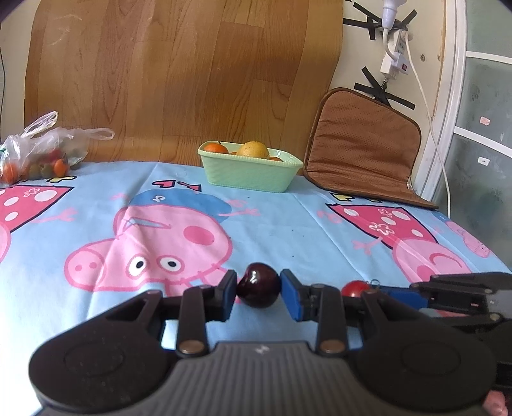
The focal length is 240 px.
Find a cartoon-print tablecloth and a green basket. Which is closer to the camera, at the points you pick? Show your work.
Cartoon-print tablecloth: pixel (288, 230), depth ≈ 27.3 cm
Green basket: pixel (250, 174), depth ≈ 36.1 cm
Comparison: 27.3 < 36.1
Closer to the camera: cartoon-print tablecloth
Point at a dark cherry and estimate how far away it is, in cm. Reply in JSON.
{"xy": [258, 285], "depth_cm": 13.7}
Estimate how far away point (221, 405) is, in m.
0.039
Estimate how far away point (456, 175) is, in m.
0.539
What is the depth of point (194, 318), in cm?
7.3
